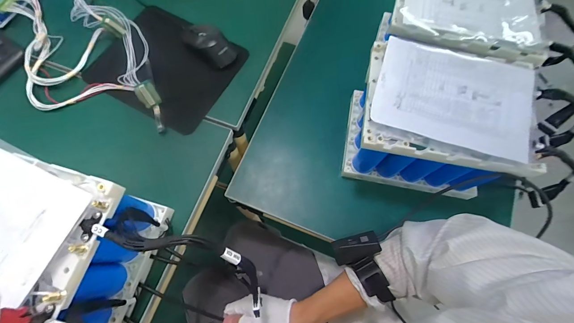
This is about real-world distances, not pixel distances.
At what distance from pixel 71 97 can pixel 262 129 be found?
1.094 feet

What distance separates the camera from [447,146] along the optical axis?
0.383 meters

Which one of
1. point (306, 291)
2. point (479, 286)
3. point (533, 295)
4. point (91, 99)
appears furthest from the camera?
point (306, 291)

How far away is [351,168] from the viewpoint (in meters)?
0.515

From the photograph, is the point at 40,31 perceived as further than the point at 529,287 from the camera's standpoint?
Yes

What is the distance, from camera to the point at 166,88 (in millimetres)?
505

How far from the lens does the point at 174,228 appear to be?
42.7 centimetres

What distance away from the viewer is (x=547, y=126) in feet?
1.702

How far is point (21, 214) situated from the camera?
26.5 centimetres

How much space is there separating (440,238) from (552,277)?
14.4 cm

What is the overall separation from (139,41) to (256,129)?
0.271 metres

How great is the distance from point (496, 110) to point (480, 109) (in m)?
0.019

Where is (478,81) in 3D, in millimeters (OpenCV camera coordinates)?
(267, -112, 395)

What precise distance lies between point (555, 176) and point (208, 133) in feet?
1.893

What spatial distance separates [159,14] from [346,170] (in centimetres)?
46.6

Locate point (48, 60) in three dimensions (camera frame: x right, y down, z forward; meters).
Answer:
(-0.428, -0.181, 0.508)

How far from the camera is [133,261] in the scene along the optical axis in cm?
38.5

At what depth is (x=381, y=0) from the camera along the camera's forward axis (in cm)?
62.4

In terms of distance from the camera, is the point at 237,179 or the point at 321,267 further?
the point at 321,267

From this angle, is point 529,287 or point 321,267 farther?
point 321,267

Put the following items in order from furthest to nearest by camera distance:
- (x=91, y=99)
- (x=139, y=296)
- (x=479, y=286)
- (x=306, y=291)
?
(x=306, y=291)
(x=91, y=99)
(x=139, y=296)
(x=479, y=286)

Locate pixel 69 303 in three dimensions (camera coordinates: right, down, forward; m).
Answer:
(-0.202, 0.132, 0.263)

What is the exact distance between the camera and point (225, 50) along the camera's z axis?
509 millimetres
